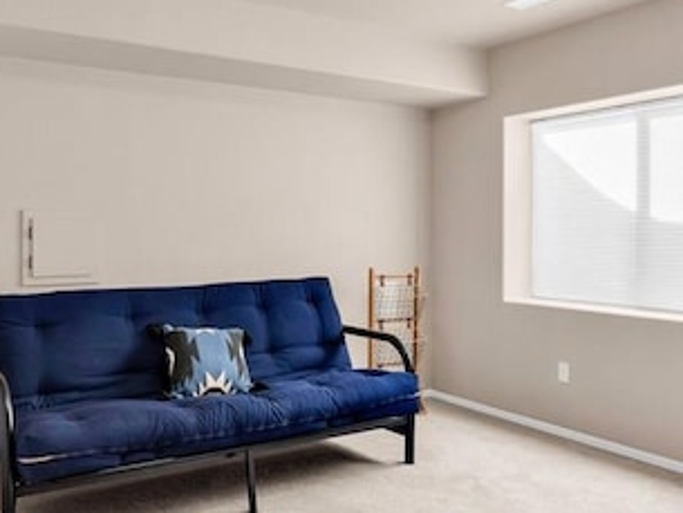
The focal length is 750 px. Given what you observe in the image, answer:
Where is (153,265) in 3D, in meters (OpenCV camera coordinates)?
(-1.09, 0.05, 4.28)

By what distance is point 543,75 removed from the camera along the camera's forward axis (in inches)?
180

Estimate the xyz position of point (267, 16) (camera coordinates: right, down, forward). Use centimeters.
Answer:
(-40, -130, 401)

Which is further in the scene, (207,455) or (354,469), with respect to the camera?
(354,469)

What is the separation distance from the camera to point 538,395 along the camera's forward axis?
4.65 m

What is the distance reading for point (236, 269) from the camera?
458 cm

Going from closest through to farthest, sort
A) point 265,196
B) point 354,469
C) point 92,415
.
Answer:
point 92,415, point 354,469, point 265,196

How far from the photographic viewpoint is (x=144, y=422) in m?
3.06

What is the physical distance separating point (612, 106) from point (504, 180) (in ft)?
2.69

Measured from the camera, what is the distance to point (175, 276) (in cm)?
436

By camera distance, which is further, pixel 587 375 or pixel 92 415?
pixel 587 375

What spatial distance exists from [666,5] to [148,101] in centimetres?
282

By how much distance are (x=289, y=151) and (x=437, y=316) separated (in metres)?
1.65

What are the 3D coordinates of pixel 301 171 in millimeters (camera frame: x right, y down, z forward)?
(-264, -551, 4812)

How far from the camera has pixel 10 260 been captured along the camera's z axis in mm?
3843

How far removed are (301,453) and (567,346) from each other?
1.69m

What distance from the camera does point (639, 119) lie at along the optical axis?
168 inches

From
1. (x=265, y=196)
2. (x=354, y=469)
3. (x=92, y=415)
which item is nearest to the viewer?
(x=92, y=415)

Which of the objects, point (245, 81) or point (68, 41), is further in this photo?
point (245, 81)

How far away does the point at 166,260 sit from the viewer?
4.32 metres

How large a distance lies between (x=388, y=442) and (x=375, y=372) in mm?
594

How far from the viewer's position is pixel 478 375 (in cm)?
510

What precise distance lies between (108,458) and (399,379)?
1.52m
